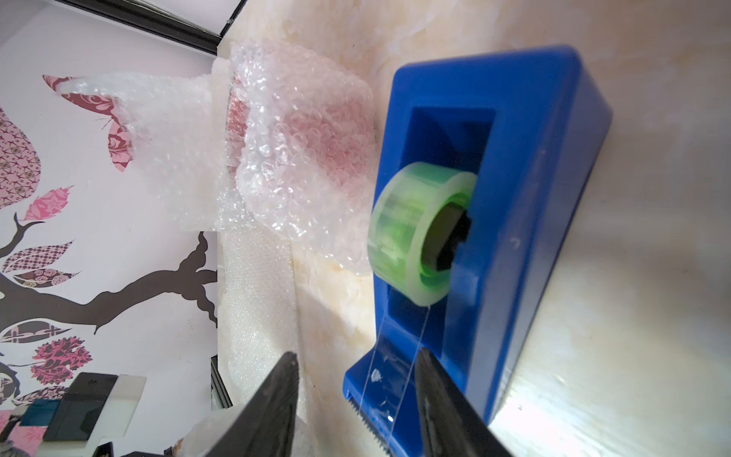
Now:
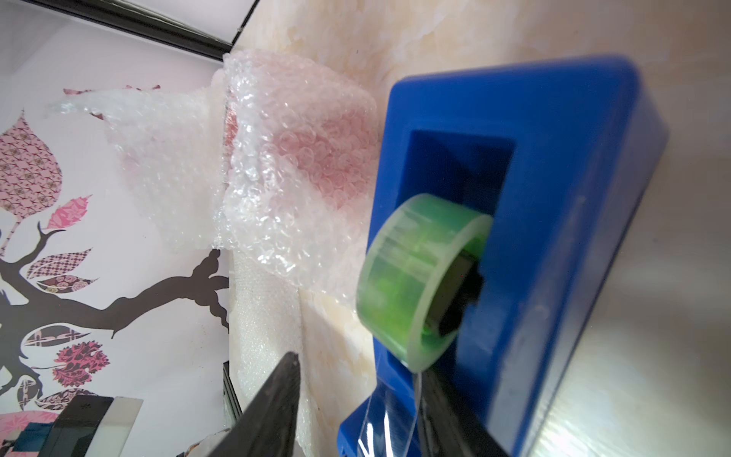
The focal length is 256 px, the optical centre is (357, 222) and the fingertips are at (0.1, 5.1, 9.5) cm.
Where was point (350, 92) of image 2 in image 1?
[350, 81]
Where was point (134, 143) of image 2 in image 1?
[146, 124]
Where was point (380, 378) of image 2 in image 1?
[382, 332]
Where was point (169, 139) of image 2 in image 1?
[177, 122]
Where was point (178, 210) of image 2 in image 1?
[183, 191]
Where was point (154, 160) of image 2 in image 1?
[163, 141]
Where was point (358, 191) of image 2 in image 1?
[357, 172]
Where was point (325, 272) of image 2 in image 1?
[332, 239]
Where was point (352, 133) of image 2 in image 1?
[351, 119]
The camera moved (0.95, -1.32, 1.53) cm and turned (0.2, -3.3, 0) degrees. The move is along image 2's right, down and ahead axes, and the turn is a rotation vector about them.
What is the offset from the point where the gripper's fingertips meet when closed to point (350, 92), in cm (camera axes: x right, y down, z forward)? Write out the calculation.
Same point in image 1: (350, 81)
Lens distortion: small
With the camera's turn undone = (350, 81) rotated by (-0.2, 3.3, 0) degrees = (365, 82)
Disparity in x = 365 - 350 = 15 px
Pixels from centre = 365 - 357 = 8 px
Depth = (focal length * move right - pixels from centre * move ahead) / disparity = (256 * 0.95 - 8 * 1.53) / 15 = (243.2 - 12.24) / 15 = 230.96 / 15 = 15.4 cm
Right of the camera: about -0.5 cm
Down from the camera: about -7.3 cm
From the fingertips = (right, down, depth) - fingertips = (-0.5, -7.3, 15.4) - (0.1, 5.1, 9.5) = (-0.6, -12.4, 5.9) cm
Would closing now pinch that exact spot? no
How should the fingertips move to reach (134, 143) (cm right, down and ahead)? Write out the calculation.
Same point in image 1: (146, 124)
Lens distortion: small
With the camera's turn undone = (146, 124) rotated by (-0.2, 3.3, 0) degrees = (170, 129)
Disparity in x = 170 - 134 = 36 px
Pixels from centre = 170 - 357 = -187 px
Depth = (focal length * move right - pixels from centre * move ahead) / disparity = (256 * 0.95 - (-187) * 1.53) / 36 = (243.2 - (-286.11)) / 36 = 529.31 / 36 = 14.7 cm
Right of the camera: about -12.8 cm
Down from the camera: about -4.2 cm
From the fingertips = (right, down, depth) - fingertips = (-12.8, -4.2, 14.7) - (0.1, 5.1, 9.5) = (-12.9, -9.3, 5.2) cm
Would closing now pinch that exact spot? no
